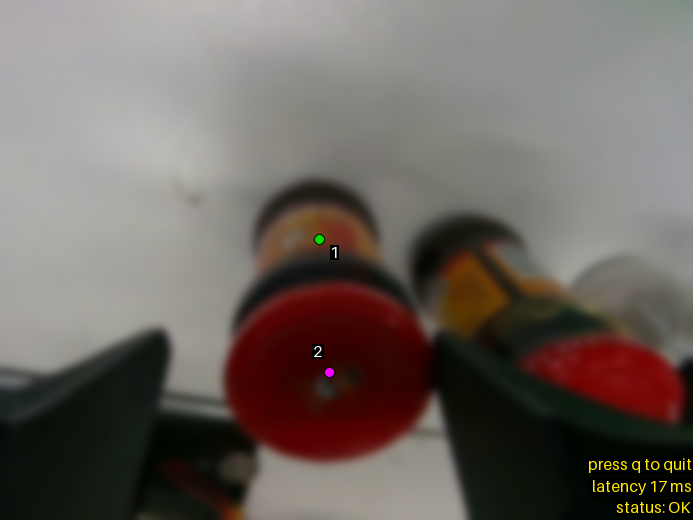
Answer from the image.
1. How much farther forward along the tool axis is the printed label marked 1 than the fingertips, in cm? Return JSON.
{"answer_cm": 3.8}
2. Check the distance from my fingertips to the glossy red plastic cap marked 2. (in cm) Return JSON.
{"answer_cm": 2.1}
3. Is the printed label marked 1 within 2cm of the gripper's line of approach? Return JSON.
{"answer": true}
